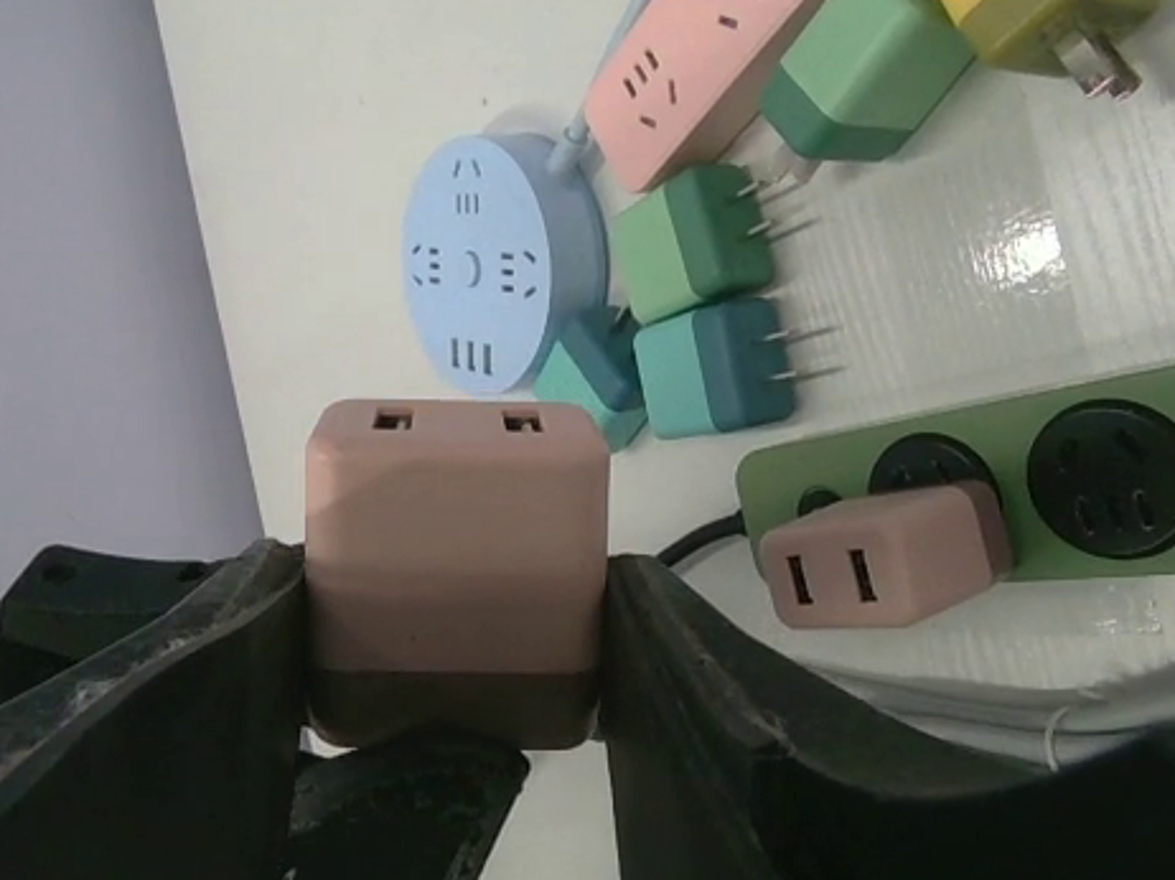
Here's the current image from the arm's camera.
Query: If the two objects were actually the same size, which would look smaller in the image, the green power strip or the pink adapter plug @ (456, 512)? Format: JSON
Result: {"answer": "the green power strip"}
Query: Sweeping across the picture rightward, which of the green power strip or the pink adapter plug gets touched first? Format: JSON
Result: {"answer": "the pink adapter plug"}
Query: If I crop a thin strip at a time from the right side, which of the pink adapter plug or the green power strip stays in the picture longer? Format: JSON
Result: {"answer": "the pink adapter plug"}
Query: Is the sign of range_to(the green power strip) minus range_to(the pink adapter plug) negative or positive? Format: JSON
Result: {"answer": "positive"}
